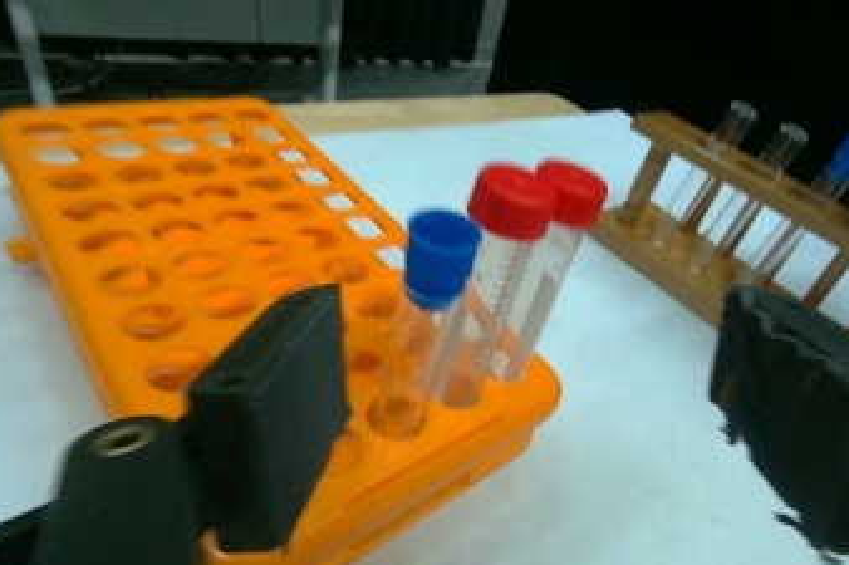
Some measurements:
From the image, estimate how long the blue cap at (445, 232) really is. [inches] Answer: 0.9 in
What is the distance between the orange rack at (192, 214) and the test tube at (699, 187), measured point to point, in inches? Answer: 10.9 in
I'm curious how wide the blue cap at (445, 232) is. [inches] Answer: 0.6 in
